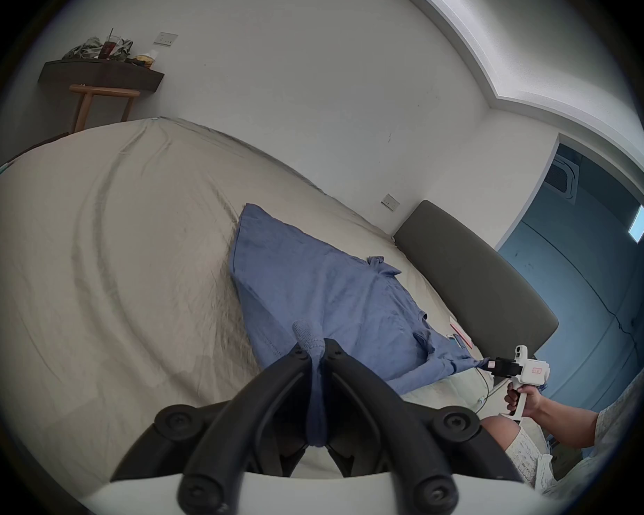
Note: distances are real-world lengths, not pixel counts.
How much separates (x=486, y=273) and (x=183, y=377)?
1.409m

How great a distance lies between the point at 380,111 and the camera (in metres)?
1.117

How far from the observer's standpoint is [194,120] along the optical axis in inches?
34.78

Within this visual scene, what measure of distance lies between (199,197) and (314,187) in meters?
1.065

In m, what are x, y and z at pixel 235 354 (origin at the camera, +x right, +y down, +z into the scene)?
(-0.095, 0.109, 0.190)

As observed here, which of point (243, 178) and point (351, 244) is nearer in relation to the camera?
point (243, 178)

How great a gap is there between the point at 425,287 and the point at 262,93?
1563mm

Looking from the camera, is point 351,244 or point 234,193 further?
point 351,244

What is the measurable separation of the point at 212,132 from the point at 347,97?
0.888 m

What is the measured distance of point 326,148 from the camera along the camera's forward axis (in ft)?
4.016

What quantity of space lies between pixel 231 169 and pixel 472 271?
4.663 feet

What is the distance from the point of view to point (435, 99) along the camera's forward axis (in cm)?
107.9

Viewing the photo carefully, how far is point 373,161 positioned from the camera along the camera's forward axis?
4.420 ft

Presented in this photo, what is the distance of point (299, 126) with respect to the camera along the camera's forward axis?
3.595 ft

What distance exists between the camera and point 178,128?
2.122 ft

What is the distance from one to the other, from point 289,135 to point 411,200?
3.845ft

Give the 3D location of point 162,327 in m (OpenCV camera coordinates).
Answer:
(-0.165, 0.073, 0.153)

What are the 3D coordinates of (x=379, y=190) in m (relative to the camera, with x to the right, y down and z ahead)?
(0.470, -0.544, 1.506)

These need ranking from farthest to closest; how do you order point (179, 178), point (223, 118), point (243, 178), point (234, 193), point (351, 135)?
point (351, 135) > point (223, 118) > point (243, 178) > point (234, 193) > point (179, 178)

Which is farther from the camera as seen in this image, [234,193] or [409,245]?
[409,245]

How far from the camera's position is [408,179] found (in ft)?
4.896

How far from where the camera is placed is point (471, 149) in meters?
1.302

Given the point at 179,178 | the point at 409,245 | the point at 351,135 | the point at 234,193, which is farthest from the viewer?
the point at 409,245
